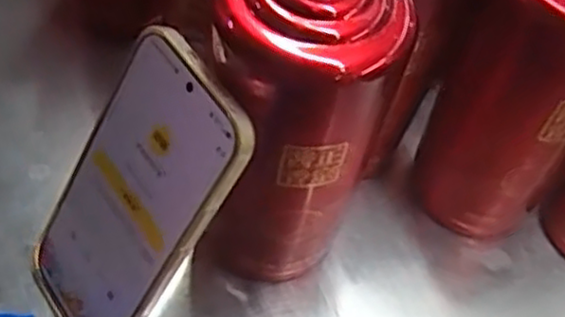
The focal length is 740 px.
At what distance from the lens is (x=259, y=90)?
298 millimetres

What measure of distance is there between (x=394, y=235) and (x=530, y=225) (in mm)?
81

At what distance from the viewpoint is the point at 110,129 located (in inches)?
13.32

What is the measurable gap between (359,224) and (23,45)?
249 millimetres

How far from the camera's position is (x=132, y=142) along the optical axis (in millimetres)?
326

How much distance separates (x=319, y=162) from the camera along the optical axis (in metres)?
0.314

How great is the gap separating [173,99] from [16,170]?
16.5cm

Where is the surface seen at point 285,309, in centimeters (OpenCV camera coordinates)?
(0.2, 8.2, 39.8)

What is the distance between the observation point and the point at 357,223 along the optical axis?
43.8 cm

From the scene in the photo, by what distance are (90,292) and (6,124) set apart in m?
0.145

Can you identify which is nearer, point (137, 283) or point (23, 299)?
point (137, 283)

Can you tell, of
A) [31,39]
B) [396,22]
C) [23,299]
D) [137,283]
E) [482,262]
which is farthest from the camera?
[31,39]

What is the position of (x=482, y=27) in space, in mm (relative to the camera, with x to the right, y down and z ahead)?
(96, -63, 355)

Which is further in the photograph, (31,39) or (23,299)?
(31,39)

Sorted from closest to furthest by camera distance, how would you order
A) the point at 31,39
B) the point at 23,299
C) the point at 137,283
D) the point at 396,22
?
the point at 396,22 → the point at 137,283 → the point at 23,299 → the point at 31,39

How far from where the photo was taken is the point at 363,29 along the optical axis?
283 mm

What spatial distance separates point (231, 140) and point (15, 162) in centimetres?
19.7

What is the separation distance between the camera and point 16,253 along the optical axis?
39.6cm

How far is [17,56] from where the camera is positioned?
0.482m

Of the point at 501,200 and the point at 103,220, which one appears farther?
the point at 501,200

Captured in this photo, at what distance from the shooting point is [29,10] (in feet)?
1.667

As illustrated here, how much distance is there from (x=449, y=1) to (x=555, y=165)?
10.9 centimetres

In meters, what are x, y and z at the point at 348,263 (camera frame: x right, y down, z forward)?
(0.037, 0.060, 0.417)
